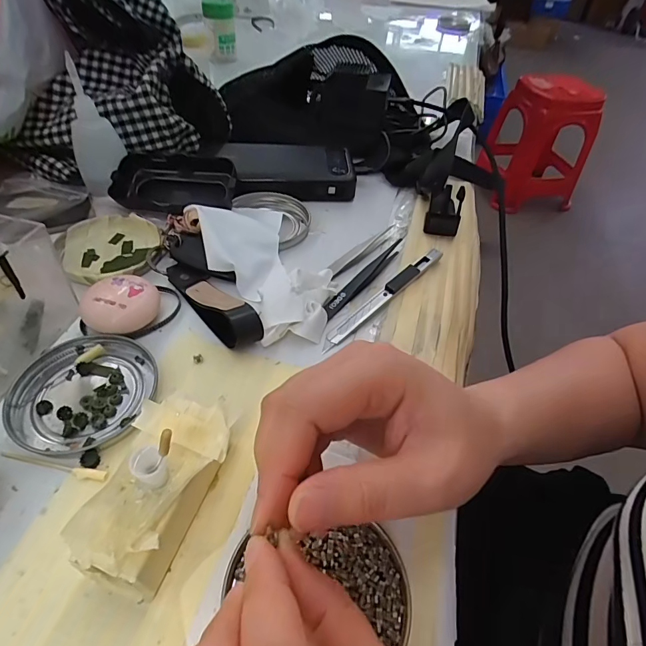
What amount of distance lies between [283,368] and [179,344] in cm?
7.2

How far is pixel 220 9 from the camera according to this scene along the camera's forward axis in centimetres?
63.4

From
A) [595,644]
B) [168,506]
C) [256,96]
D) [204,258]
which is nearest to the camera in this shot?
[168,506]

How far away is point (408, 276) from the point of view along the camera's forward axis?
322 millimetres

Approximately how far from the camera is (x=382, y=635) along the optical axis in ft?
0.567

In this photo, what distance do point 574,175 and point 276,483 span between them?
7.437 feet

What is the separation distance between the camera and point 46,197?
361 millimetres

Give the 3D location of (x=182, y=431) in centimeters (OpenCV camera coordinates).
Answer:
(-6.8, 5.2, 19.7)

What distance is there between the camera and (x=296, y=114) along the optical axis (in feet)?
1.591

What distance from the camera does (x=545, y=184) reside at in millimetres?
1886

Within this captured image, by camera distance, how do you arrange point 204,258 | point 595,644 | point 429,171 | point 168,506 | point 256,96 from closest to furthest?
1. point 168,506
2. point 595,644
3. point 204,258
4. point 429,171
5. point 256,96

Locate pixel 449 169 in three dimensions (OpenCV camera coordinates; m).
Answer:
(0.136, -0.165, 0.439)

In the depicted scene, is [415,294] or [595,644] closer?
[595,644]

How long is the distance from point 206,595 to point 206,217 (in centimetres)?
25.2

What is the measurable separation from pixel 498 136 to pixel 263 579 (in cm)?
231.1

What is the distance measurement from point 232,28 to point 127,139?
0.405 m

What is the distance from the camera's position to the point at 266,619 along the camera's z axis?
109mm

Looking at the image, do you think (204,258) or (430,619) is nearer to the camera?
(430,619)

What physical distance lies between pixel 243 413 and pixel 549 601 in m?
0.225

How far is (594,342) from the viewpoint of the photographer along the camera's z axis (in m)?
0.323

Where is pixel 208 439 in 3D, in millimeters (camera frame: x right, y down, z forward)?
(-55, 56, 197)

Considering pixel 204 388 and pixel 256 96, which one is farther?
pixel 256 96

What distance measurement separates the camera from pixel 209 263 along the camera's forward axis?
1.007 ft
